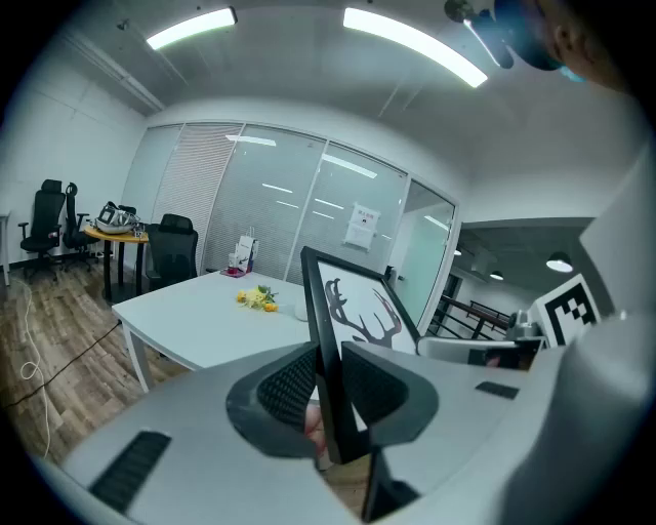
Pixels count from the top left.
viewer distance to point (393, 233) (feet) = 6
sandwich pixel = not found
